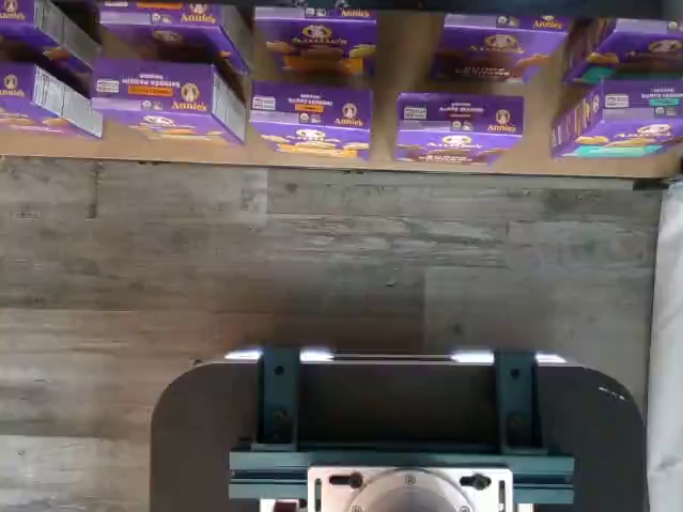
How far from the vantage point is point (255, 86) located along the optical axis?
0.735m

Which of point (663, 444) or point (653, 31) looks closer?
point (653, 31)

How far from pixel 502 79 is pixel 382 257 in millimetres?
311

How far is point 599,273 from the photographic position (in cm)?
98.8

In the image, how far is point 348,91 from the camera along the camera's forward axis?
0.731 meters

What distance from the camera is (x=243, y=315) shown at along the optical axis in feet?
3.320

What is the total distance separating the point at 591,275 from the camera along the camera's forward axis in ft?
3.242

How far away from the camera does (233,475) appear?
61.0 centimetres

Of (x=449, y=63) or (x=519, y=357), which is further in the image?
(x=449, y=63)

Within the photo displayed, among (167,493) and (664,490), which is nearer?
(167,493)

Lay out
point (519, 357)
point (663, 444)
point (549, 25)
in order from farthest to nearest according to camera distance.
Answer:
point (663, 444) > point (549, 25) > point (519, 357)

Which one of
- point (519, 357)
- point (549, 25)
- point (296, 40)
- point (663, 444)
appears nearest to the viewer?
point (519, 357)

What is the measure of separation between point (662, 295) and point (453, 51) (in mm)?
480

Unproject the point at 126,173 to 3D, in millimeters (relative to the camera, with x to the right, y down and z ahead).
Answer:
(-336, -129, 1022)

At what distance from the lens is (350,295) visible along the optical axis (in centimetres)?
100.4

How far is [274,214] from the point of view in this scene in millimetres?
1010

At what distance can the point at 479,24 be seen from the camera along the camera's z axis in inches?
28.57

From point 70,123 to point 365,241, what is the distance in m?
0.443

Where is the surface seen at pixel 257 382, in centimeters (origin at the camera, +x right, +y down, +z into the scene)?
(-8.4, 12.6, 64.1)

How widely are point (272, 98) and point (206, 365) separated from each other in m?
0.304

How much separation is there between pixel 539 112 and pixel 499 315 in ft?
1.008

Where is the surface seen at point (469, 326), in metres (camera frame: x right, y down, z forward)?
(0.199, 0.109, 0.995)

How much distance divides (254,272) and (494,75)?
456 millimetres
